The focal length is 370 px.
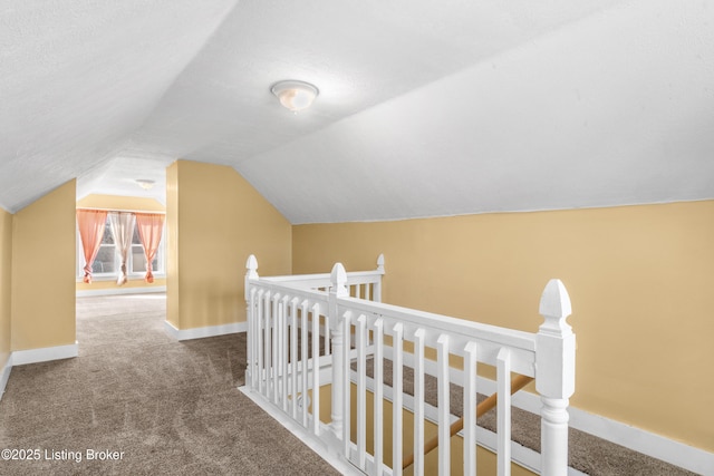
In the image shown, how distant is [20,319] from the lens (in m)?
3.54

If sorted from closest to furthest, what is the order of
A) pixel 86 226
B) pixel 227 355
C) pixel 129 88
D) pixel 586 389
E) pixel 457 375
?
pixel 129 88 < pixel 586 389 < pixel 457 375 < pixel 227 355 < pixel 86 226

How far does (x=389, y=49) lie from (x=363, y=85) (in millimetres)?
430

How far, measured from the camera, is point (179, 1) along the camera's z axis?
44.6 inches

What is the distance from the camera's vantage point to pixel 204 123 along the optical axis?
3.09 metres

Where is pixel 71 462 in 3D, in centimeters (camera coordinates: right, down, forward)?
(-155, 122, 200)

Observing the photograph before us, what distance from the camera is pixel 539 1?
1.49 m

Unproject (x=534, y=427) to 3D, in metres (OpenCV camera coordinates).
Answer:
(1.19, 1.27, 2.46)

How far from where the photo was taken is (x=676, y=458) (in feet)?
6.73

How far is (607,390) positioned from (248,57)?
2947 mm

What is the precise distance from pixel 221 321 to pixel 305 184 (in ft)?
6.82

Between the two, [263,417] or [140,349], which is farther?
[140,349]

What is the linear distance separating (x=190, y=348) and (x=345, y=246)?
204 centimetres

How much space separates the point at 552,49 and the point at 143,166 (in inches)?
185

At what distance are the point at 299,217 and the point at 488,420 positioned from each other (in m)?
3.36

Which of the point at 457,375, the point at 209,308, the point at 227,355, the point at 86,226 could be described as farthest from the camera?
the point at 86,226

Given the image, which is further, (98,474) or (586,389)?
(586,389)

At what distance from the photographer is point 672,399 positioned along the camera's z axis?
6.82 feet

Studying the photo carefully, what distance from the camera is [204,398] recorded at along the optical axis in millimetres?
2744

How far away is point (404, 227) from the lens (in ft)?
12.0

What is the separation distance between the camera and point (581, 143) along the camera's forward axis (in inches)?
80.7

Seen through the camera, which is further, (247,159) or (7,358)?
(247,159)

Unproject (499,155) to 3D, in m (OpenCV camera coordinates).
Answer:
(0.94, -0.54, 2.42)
